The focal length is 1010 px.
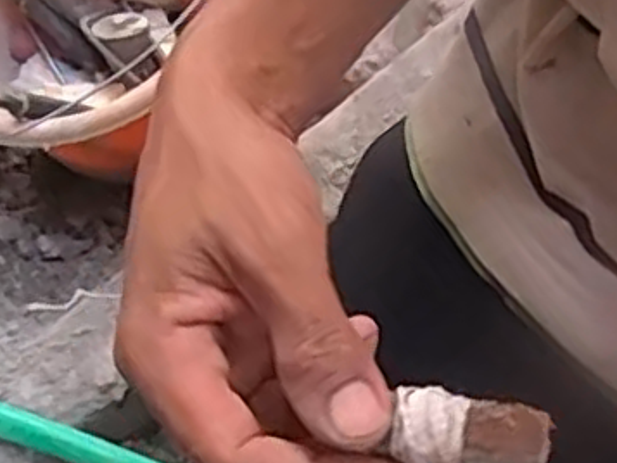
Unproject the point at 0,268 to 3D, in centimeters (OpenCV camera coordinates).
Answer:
(-22.5, 2.7, 74.5)

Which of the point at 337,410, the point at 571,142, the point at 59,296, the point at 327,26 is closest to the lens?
the point at 337,410

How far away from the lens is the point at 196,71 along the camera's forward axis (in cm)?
32.2

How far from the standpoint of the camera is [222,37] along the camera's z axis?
1.093 feet

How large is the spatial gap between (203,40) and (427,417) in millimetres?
141

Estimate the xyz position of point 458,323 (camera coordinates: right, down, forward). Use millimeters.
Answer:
(78, 48, 522)

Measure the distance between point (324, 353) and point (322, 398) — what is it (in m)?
0.012

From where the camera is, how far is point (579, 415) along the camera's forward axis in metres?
0.505

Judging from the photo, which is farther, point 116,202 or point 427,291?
point 116,202

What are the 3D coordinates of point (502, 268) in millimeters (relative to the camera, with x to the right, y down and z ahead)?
(81, 15, 419)

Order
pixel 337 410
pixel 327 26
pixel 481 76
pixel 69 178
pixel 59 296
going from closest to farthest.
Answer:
pixel 337 410
pixel 327 26
pixel 481 76
pixel 59 296
pixel 69 178

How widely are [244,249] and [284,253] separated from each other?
0.45 inches

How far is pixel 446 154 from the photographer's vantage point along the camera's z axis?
0.459 metres

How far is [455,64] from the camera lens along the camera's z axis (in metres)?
0.495

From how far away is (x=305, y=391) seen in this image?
0.901 ft

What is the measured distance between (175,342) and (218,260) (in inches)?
1.04

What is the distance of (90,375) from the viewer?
65.2 centimetres

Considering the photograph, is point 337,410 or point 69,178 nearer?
point 337,410

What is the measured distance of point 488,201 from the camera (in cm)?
43.4

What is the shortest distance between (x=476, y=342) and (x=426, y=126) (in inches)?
4.64

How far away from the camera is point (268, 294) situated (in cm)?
28.0

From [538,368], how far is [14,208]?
0.450 metres

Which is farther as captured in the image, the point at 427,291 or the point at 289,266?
the point at 427,291
